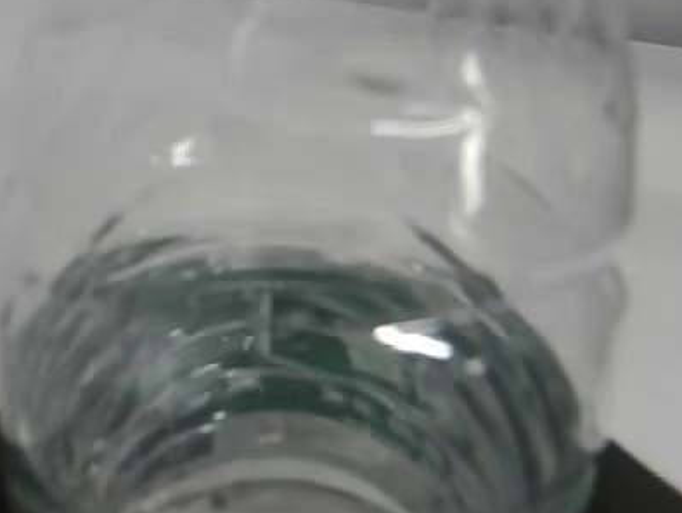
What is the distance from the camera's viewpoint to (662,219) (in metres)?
0.339

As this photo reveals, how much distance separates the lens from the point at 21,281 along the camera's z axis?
0.243m

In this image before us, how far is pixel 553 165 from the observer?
1.210ft

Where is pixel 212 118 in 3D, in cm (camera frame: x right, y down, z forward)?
(-5.6, -5.9, 36.2)

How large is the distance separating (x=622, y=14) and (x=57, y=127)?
1.147 ft

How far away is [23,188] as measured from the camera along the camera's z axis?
0.291m

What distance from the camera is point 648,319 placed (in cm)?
27.7

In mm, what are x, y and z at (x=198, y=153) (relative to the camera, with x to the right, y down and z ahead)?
(-57, -41, 334)

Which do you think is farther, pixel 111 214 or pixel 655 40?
pixel 655 40

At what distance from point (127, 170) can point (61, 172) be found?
24 millimetres

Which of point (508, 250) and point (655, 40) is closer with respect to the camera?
point (508, 250)

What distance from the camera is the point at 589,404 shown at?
23.5 centimetres

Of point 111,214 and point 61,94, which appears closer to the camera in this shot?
point 111,214

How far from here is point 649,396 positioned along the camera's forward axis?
0.245 metres

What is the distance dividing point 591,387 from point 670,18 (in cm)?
34.9

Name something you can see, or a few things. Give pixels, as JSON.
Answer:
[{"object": "bottle", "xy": [312, 304]}]

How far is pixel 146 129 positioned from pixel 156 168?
34mm

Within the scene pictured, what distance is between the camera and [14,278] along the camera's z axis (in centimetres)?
24.5
